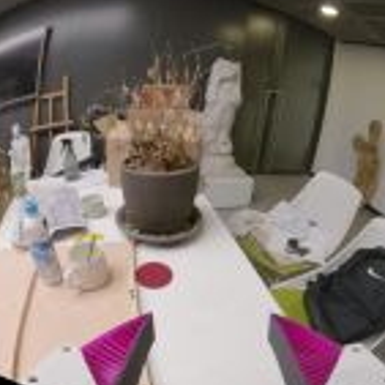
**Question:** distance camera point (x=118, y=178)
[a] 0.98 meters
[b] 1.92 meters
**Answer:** [a] 0.98 meters

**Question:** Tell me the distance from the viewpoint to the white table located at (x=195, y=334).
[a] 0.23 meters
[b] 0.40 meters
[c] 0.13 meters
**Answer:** [b] 0.40 meters

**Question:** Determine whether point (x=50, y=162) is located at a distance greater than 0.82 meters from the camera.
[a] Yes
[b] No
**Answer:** [a] Yes

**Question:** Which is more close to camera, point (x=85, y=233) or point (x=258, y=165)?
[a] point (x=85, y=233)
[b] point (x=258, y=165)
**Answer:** [a] point (x=85, y=233)

